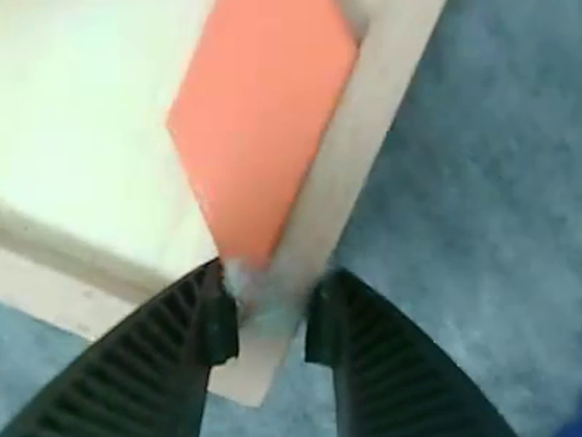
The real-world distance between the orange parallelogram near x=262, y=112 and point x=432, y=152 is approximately 37 mm.
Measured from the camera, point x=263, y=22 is 124 mm away.
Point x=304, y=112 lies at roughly 128 mm from the camera.
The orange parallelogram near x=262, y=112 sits 129 mm from the camera.
